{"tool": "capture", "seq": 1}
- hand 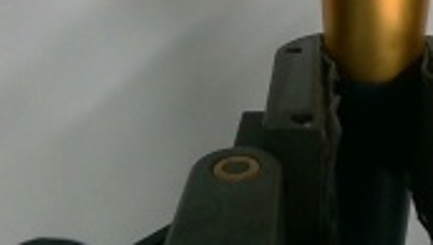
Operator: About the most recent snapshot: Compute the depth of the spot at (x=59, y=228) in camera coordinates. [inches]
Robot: 7.0
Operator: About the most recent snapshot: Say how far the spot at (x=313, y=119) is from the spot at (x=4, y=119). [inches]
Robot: 5.1
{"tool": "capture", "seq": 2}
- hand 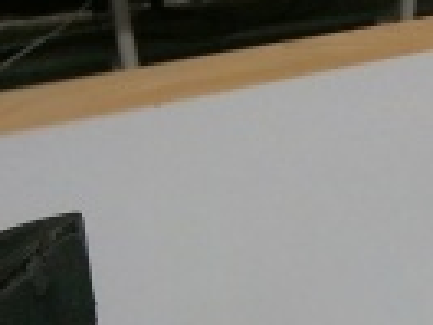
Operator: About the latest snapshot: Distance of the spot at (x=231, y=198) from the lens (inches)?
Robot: 13.8
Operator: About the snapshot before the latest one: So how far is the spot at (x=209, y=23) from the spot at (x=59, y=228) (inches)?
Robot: 3.0
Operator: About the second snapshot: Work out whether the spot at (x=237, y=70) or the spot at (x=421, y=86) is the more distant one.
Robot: spot at (x=237, y=70)
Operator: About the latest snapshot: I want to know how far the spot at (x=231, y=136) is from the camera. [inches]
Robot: 15.8
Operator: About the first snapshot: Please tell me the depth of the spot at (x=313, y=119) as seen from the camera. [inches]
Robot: 2.8
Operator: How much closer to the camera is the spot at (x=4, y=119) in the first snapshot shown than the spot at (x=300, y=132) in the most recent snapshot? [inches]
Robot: 8.8
